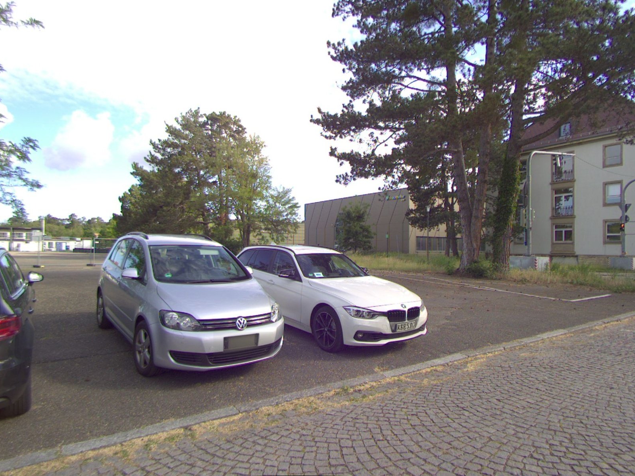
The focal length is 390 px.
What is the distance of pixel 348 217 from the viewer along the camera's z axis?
4902cm

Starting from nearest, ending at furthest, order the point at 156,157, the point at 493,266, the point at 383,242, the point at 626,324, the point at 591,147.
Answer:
the point at 626,324, the point at 493,266, the point at 591,147, the point at 156,157, the point at 383,242

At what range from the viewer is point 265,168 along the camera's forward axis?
43129mm

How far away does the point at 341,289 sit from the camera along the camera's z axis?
575 centimetres

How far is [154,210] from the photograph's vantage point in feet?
148

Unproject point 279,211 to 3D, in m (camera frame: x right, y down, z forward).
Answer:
(-4.35, -2.88, 43.40)

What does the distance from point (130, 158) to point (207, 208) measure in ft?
33.5

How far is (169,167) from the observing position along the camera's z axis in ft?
154

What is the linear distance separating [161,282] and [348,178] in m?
16.4

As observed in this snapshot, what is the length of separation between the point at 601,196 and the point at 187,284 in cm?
4474

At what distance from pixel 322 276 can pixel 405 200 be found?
176 ft

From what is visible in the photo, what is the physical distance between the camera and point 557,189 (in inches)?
1737

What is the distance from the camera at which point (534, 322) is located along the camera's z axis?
8155 millimetres

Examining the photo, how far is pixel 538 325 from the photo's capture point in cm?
796

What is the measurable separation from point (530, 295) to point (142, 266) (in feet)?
36.5

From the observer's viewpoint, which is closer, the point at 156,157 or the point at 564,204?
the point at 564,204

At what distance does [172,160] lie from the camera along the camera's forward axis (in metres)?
46.0

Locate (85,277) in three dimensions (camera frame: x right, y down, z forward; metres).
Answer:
(-7.84, 1.30, 12.84)

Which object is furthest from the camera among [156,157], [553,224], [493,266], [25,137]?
[156,157]

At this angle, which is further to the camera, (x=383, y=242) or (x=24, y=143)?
(x=383, y=242)

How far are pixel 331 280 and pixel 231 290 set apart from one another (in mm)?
1849

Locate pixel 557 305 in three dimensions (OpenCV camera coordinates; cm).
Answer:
(619, 167, 1041)

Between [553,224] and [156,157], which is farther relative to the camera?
[156,157]
